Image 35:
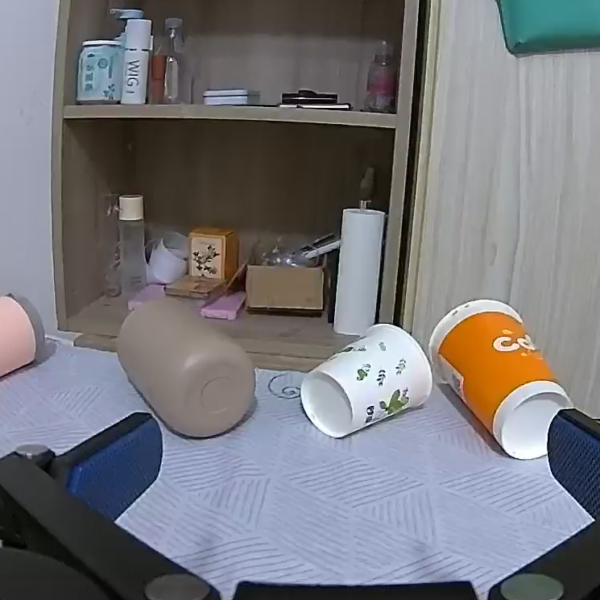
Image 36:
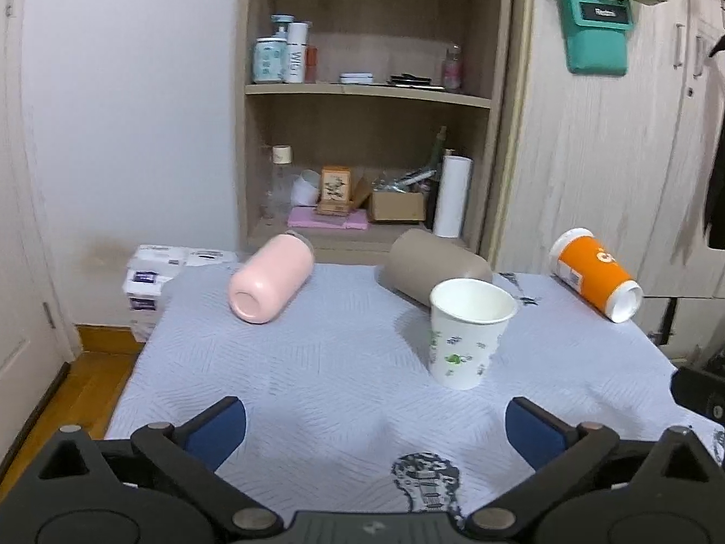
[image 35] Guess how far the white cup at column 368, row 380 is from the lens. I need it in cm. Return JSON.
{"result_cm": 40.9}
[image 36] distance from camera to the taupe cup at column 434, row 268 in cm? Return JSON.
{"result_cm": 41.7}
